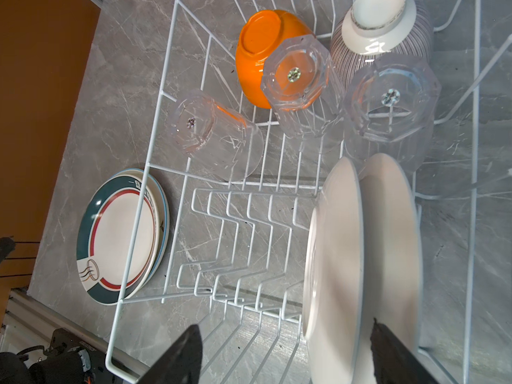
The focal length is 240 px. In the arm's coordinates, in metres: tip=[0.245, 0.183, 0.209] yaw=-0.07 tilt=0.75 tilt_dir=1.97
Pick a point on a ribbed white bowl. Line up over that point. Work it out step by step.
Ribbed white bowl: at (380, 31)
Where the gripper would land: (350, 279)
Gap right in the picture ≈ 0.052 m
Gap up in the picture ≈ 0.220 m
Picture right, in the arm's axes = (cos(yaw), sin(yaw)) = (cos(-0.07), sin(-0.07)) = (0.998, -0.070)
Picture up, in the arm's axes = (-sin(yaw), cos(yaw)) = (0.070, 0.998)
Move = gap right × picture right + gap up × picture up = 0.052 × (0.998, -0.070) + 0.220 × (0.070, 0.998) = (0.067, 0.216) m
Target = tip + move = (0.245, 0.183) + (0.067, 0.216) = (0.312, 0.399) m
Length of the move = √(0.067² + 0.216²) = 0.226 m
Lined up to begin with (within 0.02 m)? 0.226 ≥ 0.02, so no
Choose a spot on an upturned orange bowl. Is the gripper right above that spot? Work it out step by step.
Upturned orange bowl: at (260, 46)
Where the gripper would land: (350, 279)
Gap right in the picture ≈ -0.078 m
Gap up in the picture ≈ 0.251 m
Picture right, in the arm's axes = (cos(yaw), sin(yaw)) = (cos(-0.07), sin(-0.07)) = (0.998, -0.070)
Picture up, in the arm's axes = (-sin(yaw), cos(yaw)) = (0.070, 0.998)
Move = gap right × picture right + gap up × picture up = -0.078 × (0.998, -0.070) + 0.251 × (0.070, 0.998) = (-0.060, 0.256) m
Target = tip + move = (0.245, 0.183) + (-0.060, 0.256) = (0.185, 0.439) m
Length of the move = √((-0.060)² + 0.256²) = 0.263 m
Lined up (within 0.02 m)? 0.263 ≥ 0.02, so no
